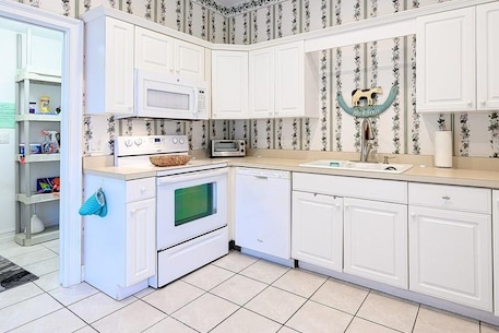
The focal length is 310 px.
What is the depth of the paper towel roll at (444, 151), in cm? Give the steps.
Endpoints: (443, 130), (443, 168)
Physical span ≈ 29.9 cm
Span in the image = 168 - 130 = 38 px
Distance from the camera = focal length · physical span / span in the image = 310 · 29.9 / 38 = 243.9 cm
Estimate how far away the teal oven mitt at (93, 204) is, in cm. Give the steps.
Endpoints: (101, 187), (101, 217)
Physical span ≈ 21.5 cm
Span in the image = 217 - 187 = 30 px
Distance from the camera = focal length · physical span / span in the image = 310 · 21.5 / 30 = 222.2 cm
